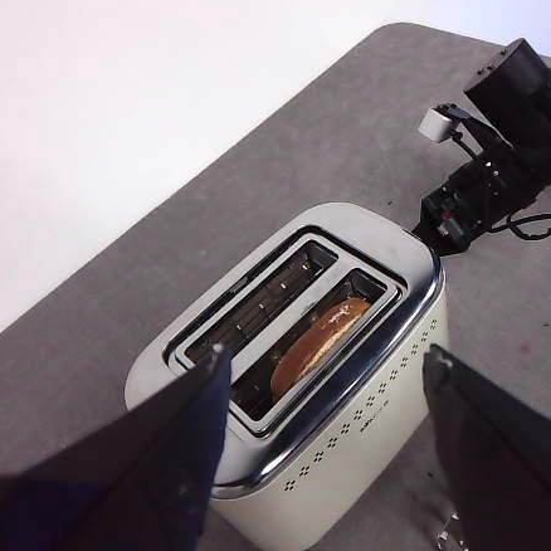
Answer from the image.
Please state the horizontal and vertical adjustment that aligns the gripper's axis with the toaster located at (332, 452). Move 2 mm to the right and 209 mm down.
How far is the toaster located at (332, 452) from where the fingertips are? I estimate 309 mm.
